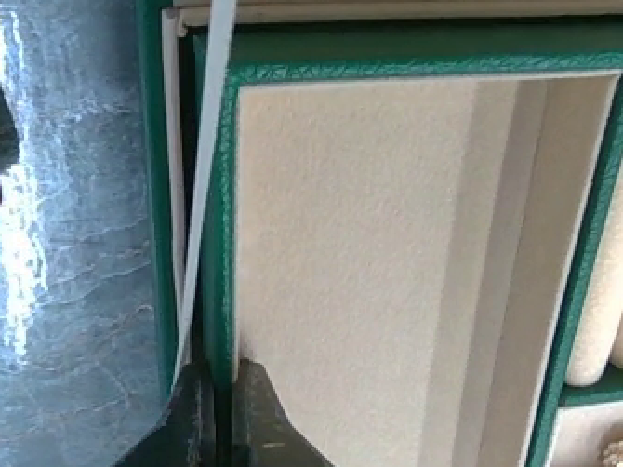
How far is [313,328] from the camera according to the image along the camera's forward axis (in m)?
0.161

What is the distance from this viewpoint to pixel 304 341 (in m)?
0.162

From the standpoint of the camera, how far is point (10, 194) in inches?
7.42

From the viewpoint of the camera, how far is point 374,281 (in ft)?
0.528

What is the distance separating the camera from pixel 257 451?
0.095m

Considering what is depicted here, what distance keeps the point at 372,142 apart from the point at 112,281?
96 millimetres

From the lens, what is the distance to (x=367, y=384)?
173mm

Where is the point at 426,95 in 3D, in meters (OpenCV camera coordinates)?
(0.022, -0.027, 0.149)

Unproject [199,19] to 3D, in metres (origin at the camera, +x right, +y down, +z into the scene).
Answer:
(-0.019, -0.035, 0.122)

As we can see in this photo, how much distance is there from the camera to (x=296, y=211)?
147mm

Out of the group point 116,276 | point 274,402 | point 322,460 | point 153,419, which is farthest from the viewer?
point 153,419

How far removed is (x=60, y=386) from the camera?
21.5 cm

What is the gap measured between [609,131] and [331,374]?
76mm

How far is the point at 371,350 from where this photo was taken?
0.555 feet

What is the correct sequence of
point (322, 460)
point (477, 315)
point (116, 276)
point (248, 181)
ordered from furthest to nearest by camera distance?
point (116, 276) > point (477, 315) > point (248, 181) > point (322, 460)

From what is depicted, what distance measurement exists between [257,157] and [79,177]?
0.073 metres

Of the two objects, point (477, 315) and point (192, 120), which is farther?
point (477, 315)

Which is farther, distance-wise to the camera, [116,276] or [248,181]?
[116,276]

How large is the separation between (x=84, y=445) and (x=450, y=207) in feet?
0.469

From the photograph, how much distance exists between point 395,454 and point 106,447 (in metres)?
0.098

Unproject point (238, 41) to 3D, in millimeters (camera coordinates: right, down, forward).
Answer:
(-12, -30, 118)

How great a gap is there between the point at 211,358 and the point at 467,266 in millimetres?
66

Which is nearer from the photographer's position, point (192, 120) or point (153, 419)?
point (192, 120)
